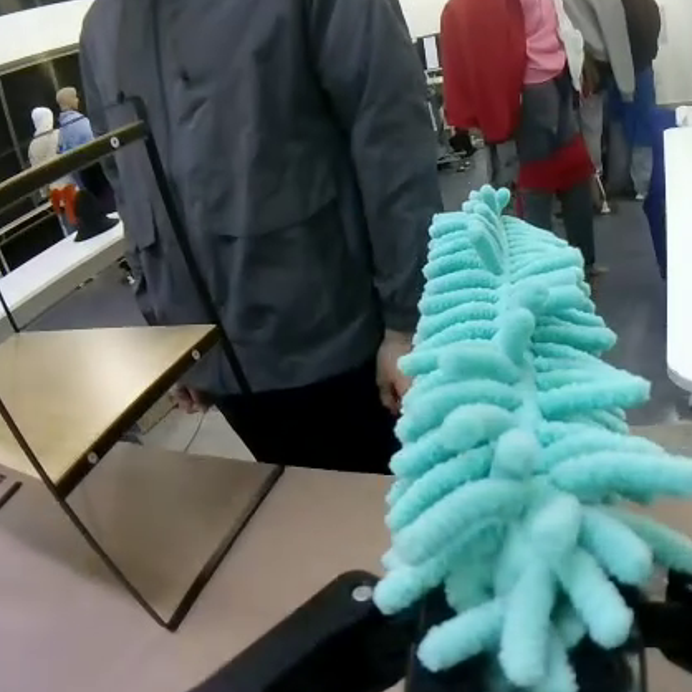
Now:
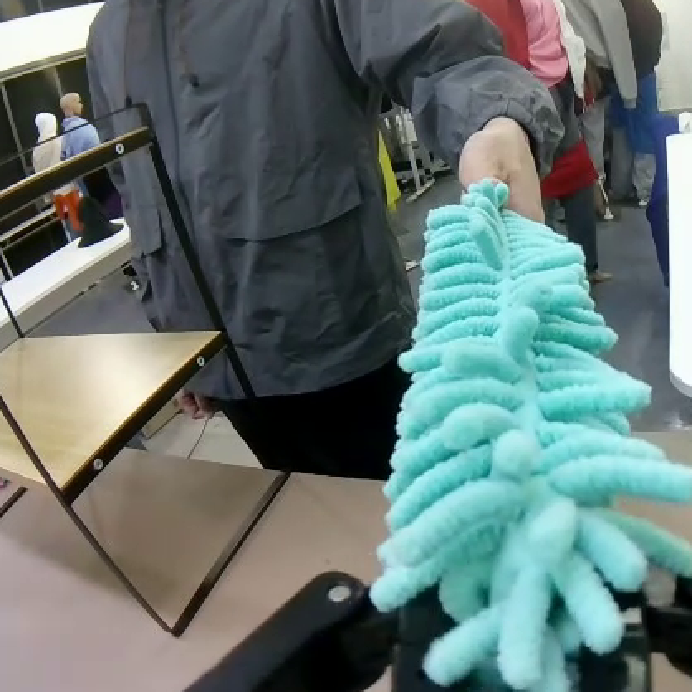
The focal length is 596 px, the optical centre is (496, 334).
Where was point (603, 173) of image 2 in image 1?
[600, 166]
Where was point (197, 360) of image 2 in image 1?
[192, 353]
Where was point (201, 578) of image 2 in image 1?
[196, 573]
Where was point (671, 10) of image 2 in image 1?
[669, 4]
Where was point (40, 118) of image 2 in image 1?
[36, 112]
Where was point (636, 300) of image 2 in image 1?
[633, 293]
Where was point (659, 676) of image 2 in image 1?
[654, 670]
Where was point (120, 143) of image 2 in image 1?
[115, 136]
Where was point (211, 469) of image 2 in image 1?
[207, 463]
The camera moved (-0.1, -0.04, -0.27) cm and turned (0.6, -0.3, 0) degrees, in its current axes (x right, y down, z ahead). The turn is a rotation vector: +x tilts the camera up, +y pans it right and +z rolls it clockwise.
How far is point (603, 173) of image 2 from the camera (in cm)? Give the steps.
Match in image 1: (600, 166)
Lens distortion: small
Corrected for the turn = (600, 166) rotated by (-0.6, 0.3, 0) degrees = (603, 173)
Shift in x = 603 - 603 = 0 px, too small to triangulate
Depth by eye ≈ 339.8 cm
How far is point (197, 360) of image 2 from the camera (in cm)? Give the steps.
Match in image 1: (192, 353)
Lens distortion: too large to triangulate
Depth by eye ≈ 44.0 cm
